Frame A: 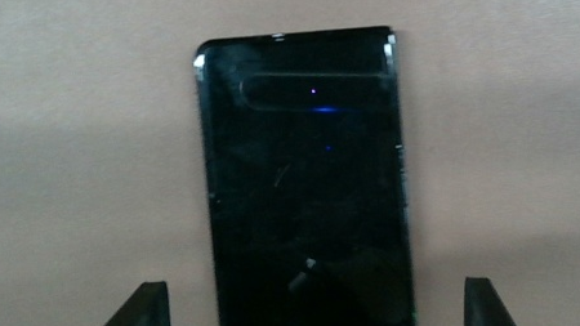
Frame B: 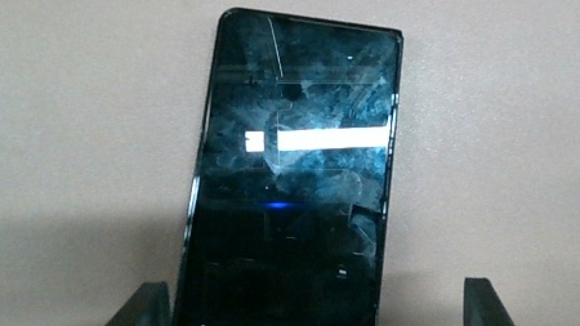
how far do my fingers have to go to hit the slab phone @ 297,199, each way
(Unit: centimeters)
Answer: 0.8 left, 2.7 up, 1.2 forward
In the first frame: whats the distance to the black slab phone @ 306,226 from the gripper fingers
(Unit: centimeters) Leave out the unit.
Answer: 2.4
